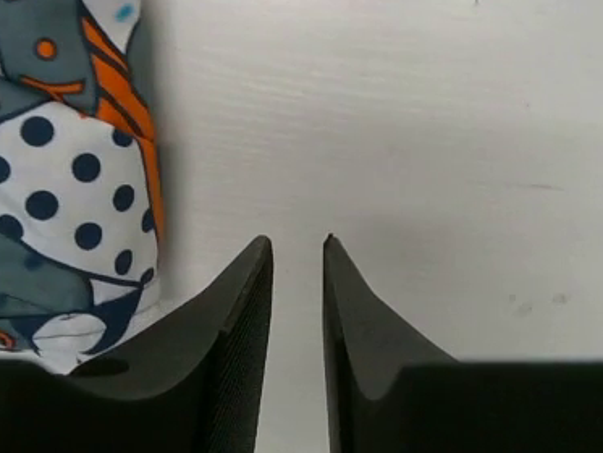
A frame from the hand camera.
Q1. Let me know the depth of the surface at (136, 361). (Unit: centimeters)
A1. 8.1 centimeters

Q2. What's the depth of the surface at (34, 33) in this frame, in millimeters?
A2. 198 millimeters

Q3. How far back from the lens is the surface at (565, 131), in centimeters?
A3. 23.7 centimeters

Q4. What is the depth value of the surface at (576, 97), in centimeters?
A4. 23.1 centimeters

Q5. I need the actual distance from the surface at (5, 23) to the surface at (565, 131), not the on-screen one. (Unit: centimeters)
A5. 20.0 centimeters

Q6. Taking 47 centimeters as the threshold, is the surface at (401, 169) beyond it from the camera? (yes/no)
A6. No

